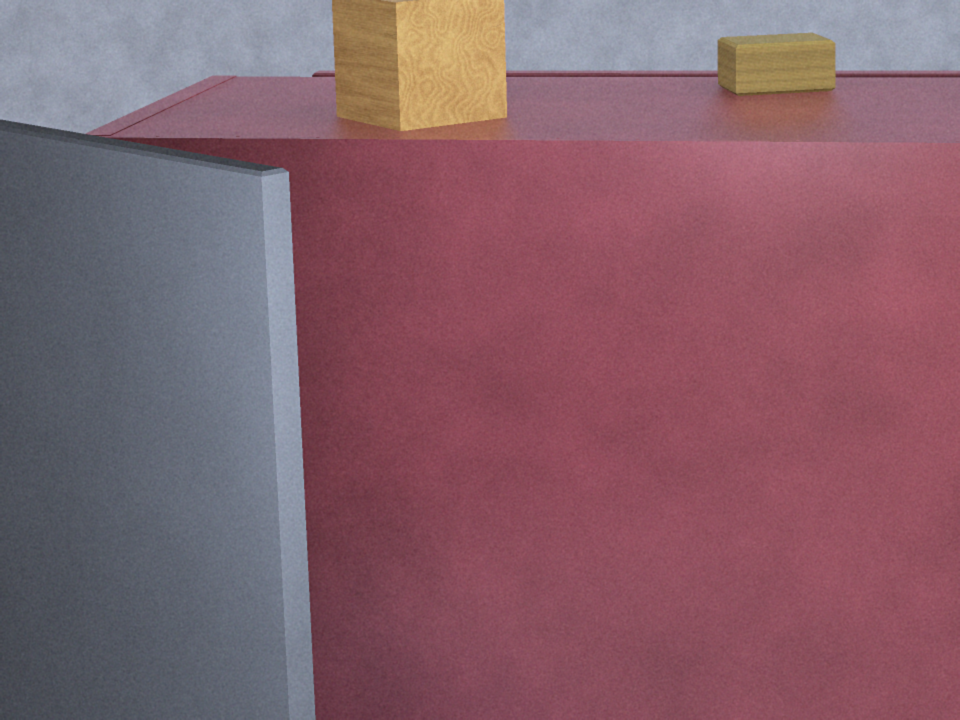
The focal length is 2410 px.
**From point [244, 483], how far is the block near [776, 64]?**
I'd say 55.3 cm.

**Point [706, 79] is further than point [240, 670] by how much?**
53.3 cm behind.

**Is point [244, 483] at a shallower depth than the block near [776, 64]?**
yes

**How far is point [300, 310] to point [240, 670]?**
The distance is about 43.1 cm.

